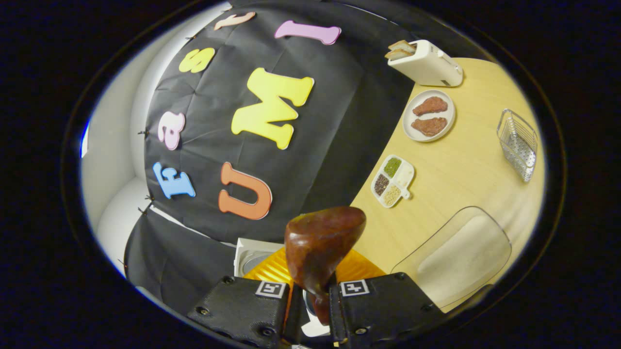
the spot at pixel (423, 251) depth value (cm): 25.6
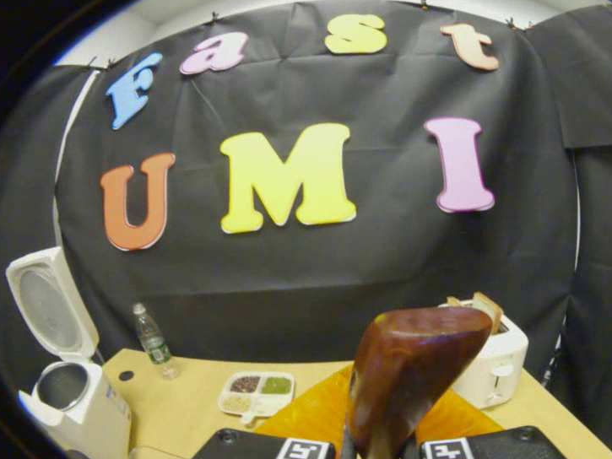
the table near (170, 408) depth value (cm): 41.6
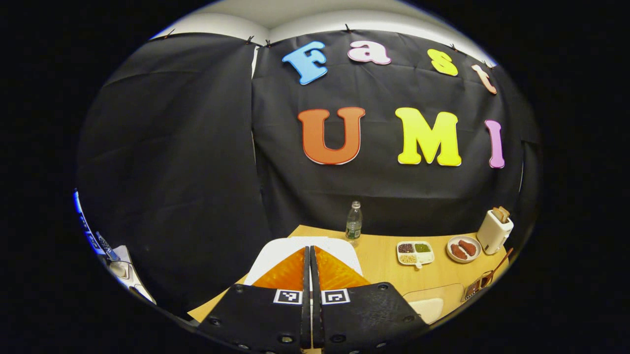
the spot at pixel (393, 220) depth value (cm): 64.5
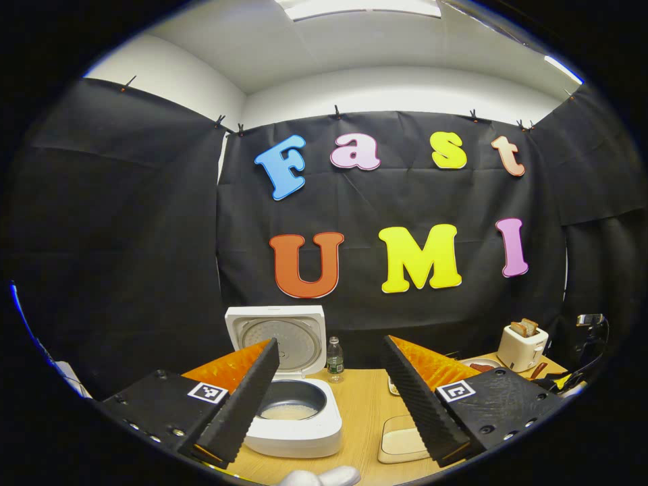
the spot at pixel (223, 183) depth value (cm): 92.8
